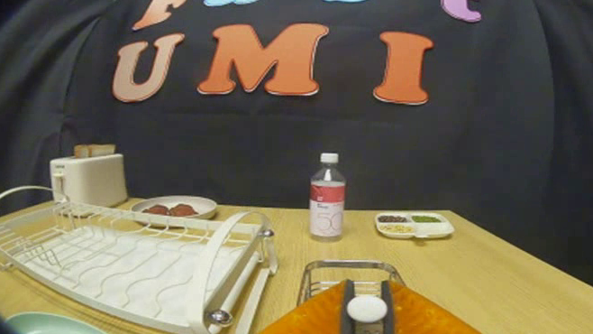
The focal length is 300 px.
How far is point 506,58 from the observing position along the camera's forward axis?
2.223ft

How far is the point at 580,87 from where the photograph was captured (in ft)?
1.714

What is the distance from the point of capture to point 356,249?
498 millimetres

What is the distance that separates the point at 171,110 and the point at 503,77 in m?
0.987

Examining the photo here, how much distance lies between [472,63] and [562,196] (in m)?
0.551

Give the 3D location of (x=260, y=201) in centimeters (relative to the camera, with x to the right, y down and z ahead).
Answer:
(-10.1, 10.8, 80.9)

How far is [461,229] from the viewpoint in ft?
1.815

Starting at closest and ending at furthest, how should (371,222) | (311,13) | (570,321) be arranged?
(570,321), (371,222), (311,13)

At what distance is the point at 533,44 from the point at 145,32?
1.235 m

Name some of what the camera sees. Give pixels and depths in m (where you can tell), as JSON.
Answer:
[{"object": "small wire basket", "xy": [352, 269]}, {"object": "white wire dish rack", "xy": [126, 266]}, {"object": "small divided tray", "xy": [415, 224], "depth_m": 0.578}, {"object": "spoon", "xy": [368, 310], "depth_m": 0.098}, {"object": "white toaster", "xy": [89, 177]}, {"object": "red label", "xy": [326, 197], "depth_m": 0.511}]

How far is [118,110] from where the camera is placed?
819 millimetres

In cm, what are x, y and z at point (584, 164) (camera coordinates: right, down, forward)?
(79.6, -2.4, 53.5)

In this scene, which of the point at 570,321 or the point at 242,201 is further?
the point at 242,201

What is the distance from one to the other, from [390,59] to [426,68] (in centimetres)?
10.8

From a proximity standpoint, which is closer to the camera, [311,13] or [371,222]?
[371,222]

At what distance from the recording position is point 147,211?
607 millimetres

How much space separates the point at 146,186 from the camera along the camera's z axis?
2.733 ft

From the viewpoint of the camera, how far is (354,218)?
0.666 m
